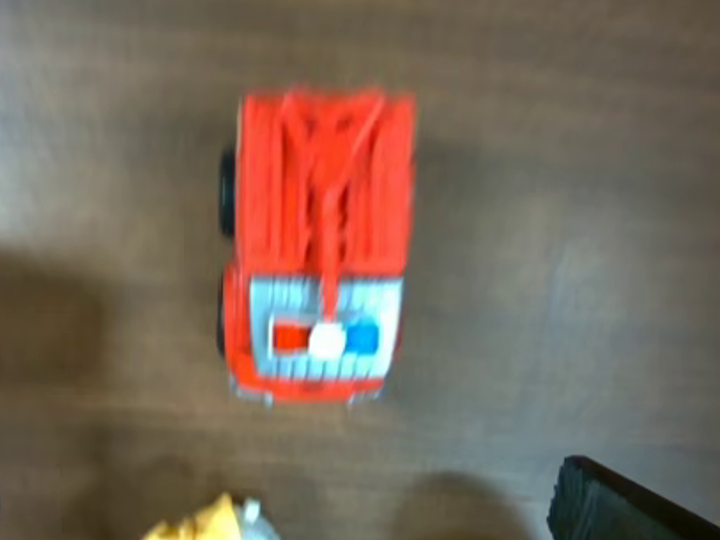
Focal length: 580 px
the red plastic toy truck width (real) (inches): 1.8
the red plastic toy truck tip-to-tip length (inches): 3.4
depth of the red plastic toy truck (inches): 5.8
